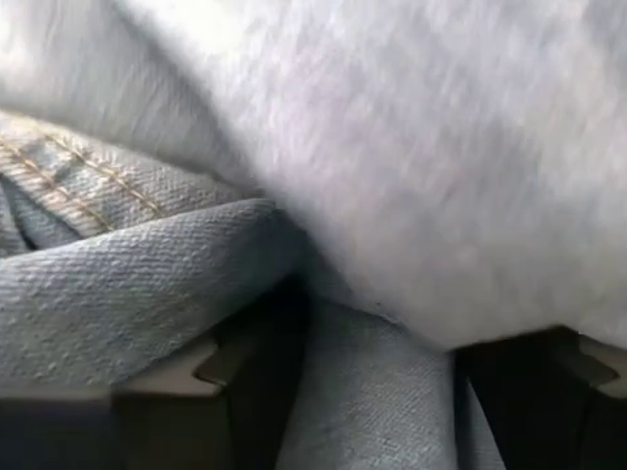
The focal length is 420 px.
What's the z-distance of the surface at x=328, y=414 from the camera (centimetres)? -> 9.7 cm
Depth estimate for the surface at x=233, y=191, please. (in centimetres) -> 9.3 cm
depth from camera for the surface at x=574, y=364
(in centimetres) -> 6.3 cm
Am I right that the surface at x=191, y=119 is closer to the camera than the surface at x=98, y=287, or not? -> no
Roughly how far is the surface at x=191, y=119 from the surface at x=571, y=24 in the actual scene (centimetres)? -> 7.4 cm
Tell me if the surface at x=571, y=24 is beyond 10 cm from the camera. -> no
